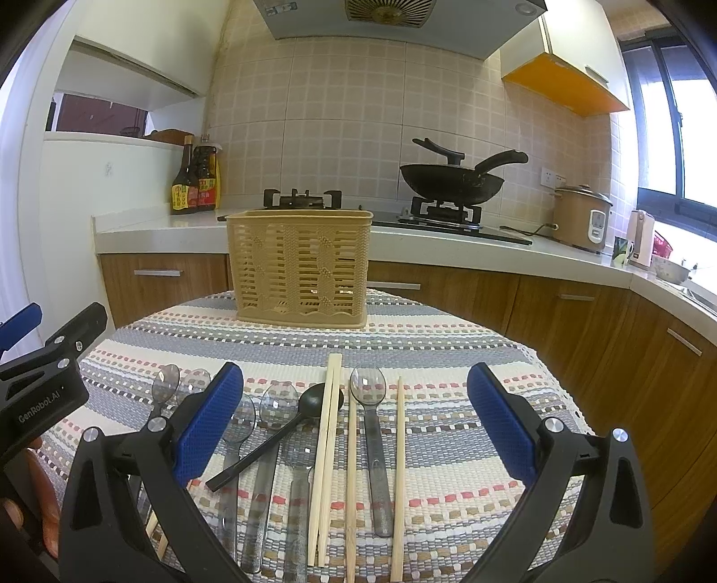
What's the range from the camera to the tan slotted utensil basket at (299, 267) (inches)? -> about 12.9 in
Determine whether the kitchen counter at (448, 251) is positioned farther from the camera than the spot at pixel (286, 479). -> yes
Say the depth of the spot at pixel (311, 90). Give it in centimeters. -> about 84.3 cm
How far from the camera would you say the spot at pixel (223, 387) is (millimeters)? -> about 89 mm
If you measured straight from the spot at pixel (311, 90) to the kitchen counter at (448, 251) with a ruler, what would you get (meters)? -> about 0.866 m
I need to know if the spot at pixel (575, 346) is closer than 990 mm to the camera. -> yes
